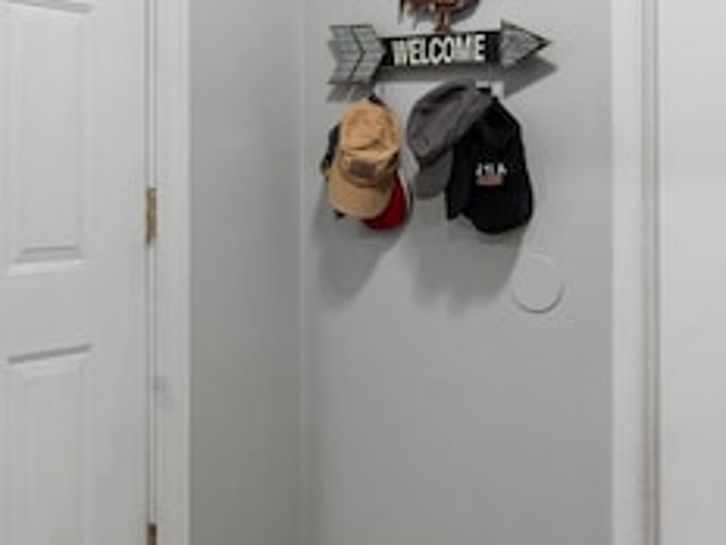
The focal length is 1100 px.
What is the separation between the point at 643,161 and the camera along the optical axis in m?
2.28

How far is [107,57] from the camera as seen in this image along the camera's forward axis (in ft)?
7.17

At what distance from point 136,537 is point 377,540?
63 centimetres

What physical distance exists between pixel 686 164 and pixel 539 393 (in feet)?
1.86

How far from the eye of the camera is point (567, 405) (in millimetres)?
2413

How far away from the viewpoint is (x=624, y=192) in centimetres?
228

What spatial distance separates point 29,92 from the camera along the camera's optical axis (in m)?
2.03

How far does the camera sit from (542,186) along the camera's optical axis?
7.84ft

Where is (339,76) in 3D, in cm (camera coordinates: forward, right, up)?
(263, -6, 47)

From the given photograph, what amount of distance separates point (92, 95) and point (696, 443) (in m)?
1.39

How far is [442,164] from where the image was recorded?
251 centimetres

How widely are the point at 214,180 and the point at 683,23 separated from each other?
40.9 inches

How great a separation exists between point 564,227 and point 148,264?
2.90ft

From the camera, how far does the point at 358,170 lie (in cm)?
245

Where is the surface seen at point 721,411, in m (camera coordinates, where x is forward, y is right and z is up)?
(2.29, 0.69, -0.27)

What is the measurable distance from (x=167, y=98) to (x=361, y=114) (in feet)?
1.46

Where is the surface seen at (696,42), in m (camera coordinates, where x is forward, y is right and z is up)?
(2.24, 0.65, 0.46)

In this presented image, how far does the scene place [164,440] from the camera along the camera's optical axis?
2384 mm
